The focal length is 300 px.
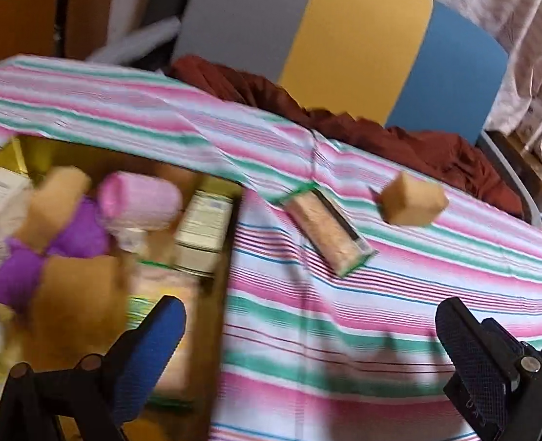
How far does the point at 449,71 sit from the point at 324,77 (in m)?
0.435

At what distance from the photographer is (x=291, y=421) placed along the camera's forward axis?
0.578ft

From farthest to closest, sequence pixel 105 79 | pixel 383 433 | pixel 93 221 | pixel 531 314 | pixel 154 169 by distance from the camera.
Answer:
1. pixel 105 79
2. pixel 531 314
3. pixel 154 169
4. pixel 93 221
5. pixel 383 433

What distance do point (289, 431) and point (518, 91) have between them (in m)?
1.464

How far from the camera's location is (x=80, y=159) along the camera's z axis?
9.89 inches

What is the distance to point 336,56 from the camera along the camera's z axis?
31.79 inches

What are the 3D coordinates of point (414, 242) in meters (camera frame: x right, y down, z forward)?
(0.178, 0.029, 0.344)

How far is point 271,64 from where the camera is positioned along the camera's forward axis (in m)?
0.847

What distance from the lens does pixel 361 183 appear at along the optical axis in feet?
1.300

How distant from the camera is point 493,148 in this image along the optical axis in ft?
2.719

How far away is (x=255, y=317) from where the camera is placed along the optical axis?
0.228 meters

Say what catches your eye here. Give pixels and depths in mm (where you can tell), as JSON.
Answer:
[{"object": "gold tin", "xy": [219, 289]}, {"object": "pink roller", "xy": [141, 201], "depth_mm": 219}, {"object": "small labelled carton", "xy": [205, 230], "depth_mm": 222}, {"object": "packet", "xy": [329, 233], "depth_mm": 284}]

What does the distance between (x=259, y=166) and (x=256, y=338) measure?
0.208m

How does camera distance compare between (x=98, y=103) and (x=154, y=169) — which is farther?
(x=98, y=103)

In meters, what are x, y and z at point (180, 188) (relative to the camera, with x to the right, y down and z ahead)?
(-0.083, -0.028, 0.264)

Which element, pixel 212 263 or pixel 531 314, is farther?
pixel 531 314

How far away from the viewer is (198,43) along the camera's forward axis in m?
0.829

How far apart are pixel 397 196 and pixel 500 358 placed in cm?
30.6
